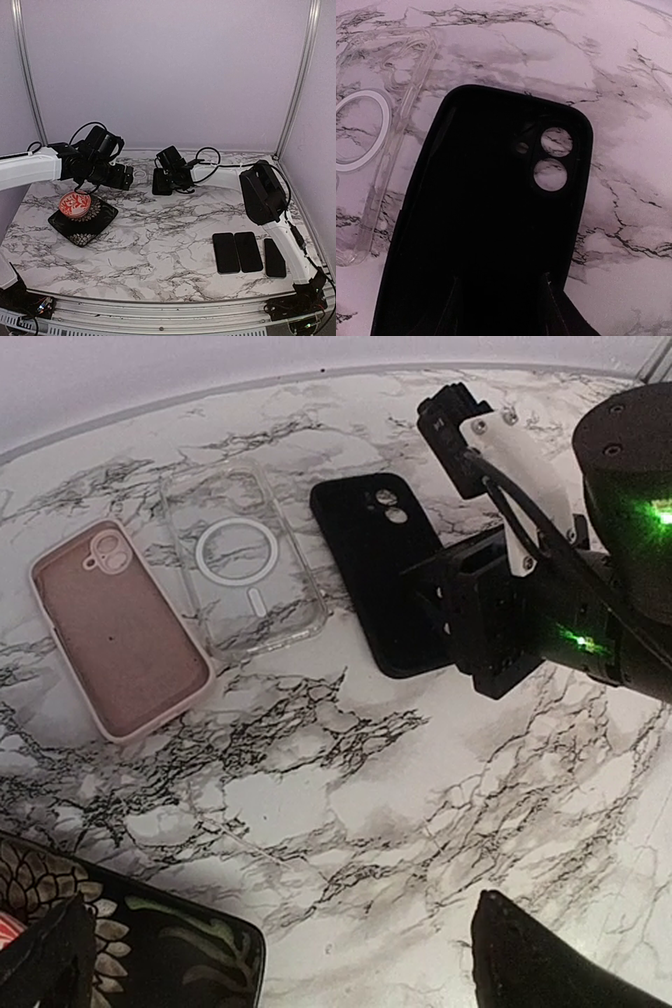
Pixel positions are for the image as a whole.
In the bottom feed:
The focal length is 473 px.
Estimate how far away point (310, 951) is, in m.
0.228
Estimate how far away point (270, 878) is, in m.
0.242
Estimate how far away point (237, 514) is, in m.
0.319
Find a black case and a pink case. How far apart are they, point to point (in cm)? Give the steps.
Black case: pixel (381, 573), depth ~ 29.8 cm
Pink case: pixel (118, 629), depth ~ 28.5 cm
Offset in the image plane ~ 17.2 cm
Depth offset = 29.8 - 28.5 = 1.3 cm
Distance = sqrt(offset in the image plane**2 + depth offset**2) = sqrt(17.2**2 + 1.3**2) = 17.2 cm
